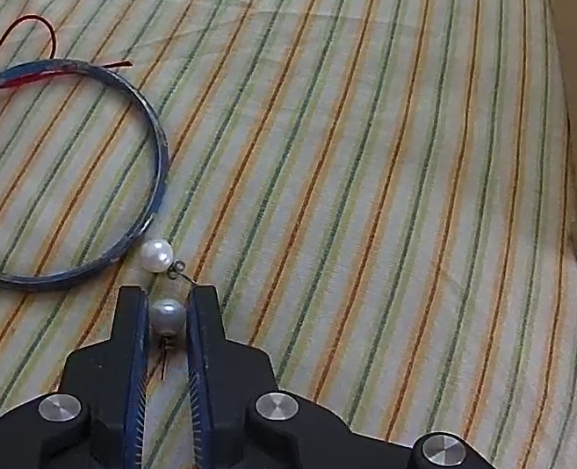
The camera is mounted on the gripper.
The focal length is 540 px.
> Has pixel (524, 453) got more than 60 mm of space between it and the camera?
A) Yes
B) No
A) Yes
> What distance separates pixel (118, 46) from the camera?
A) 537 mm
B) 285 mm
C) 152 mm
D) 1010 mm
C) 152 mm
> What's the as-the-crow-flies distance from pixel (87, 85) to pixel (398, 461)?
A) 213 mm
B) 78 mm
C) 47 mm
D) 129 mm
D) 129 mm
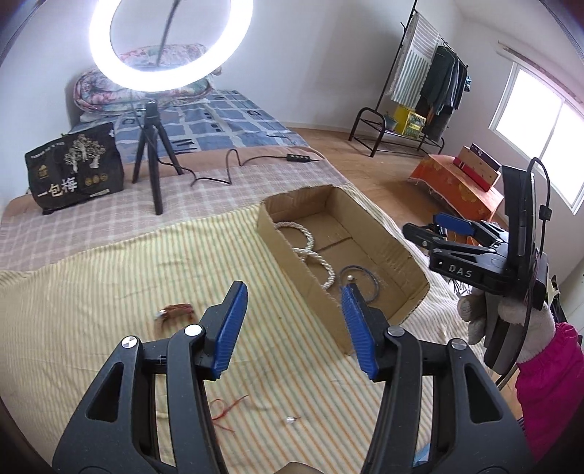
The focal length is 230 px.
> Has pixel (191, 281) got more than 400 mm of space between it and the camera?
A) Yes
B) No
B) No
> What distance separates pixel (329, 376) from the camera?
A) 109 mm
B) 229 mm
B) 229 mm
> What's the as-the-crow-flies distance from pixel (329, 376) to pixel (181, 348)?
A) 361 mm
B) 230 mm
B) 230 mm
